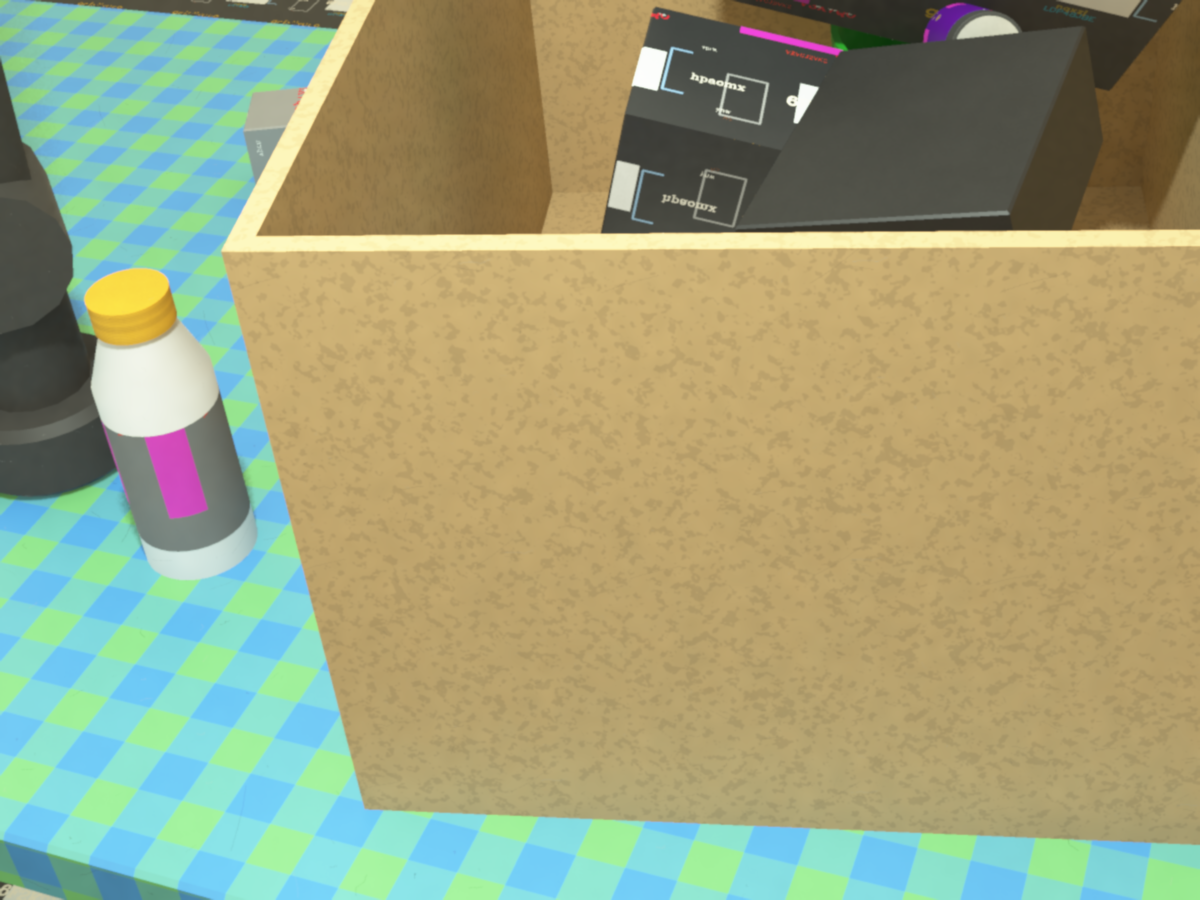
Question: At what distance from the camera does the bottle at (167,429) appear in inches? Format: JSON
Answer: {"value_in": 25.4}

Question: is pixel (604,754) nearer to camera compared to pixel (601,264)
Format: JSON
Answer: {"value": false}

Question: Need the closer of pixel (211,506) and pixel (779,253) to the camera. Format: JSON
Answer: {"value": "pixel (779,253)"}

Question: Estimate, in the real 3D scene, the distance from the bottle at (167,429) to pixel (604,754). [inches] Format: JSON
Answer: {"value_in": 8.2}

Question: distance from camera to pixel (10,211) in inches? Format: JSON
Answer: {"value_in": 26.2}

